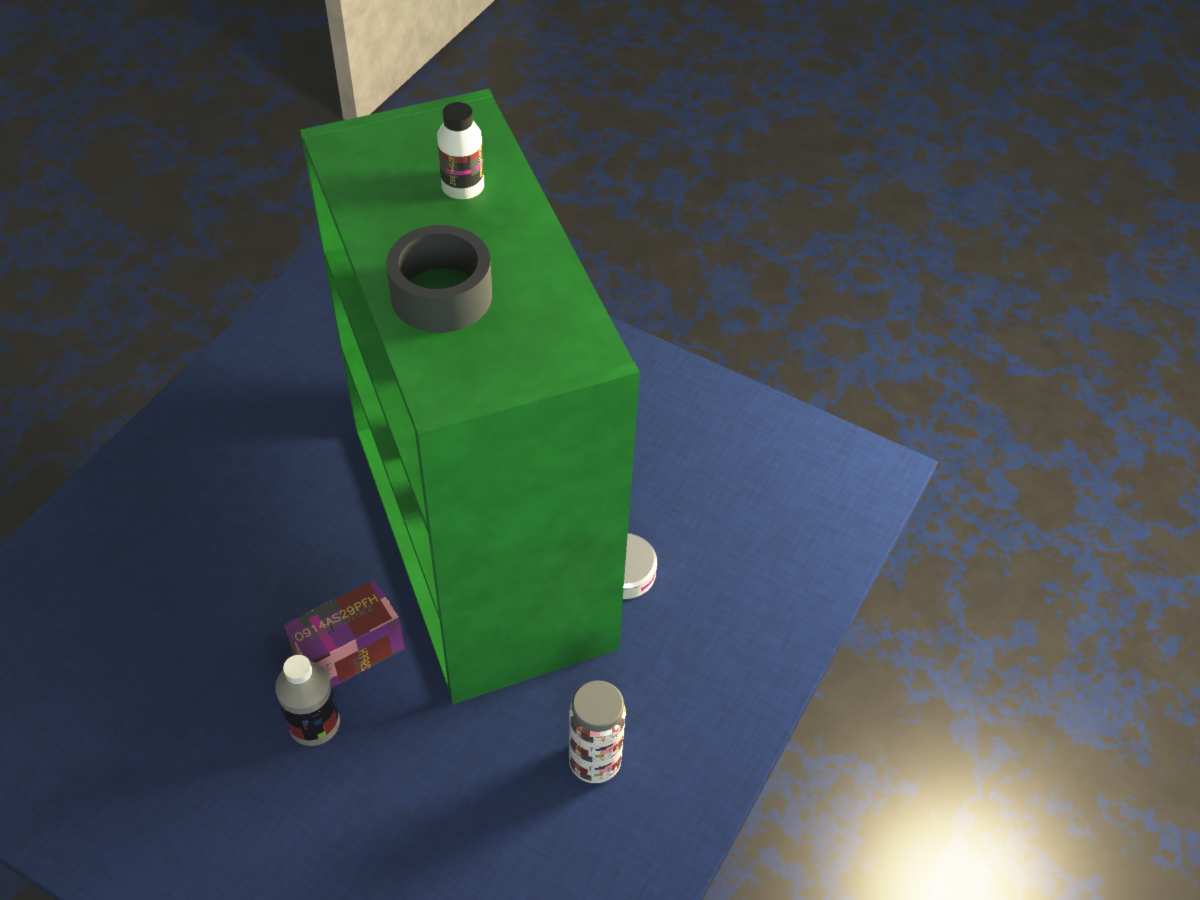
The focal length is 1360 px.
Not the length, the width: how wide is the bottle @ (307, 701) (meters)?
approx. 0.06 m
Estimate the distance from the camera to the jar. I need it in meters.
approx. 1.49 m
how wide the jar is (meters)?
approx. 0.06 m
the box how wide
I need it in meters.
approx. 0.12 m
